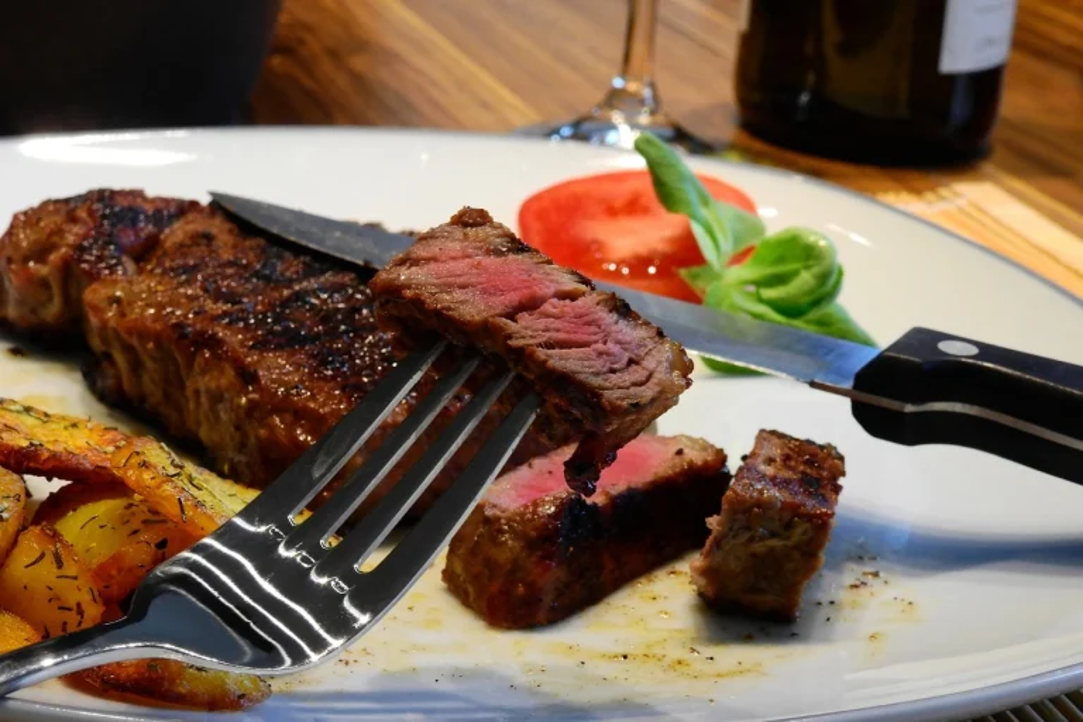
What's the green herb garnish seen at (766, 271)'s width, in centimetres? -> 3.6 cm
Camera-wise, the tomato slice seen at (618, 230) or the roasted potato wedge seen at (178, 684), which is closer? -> The roasted potato wedge
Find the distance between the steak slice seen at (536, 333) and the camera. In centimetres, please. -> 32.0 cm
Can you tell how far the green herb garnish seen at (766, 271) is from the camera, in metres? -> 0.435 m
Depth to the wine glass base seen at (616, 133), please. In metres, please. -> 0.608 m
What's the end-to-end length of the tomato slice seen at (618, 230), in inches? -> 2.3 in
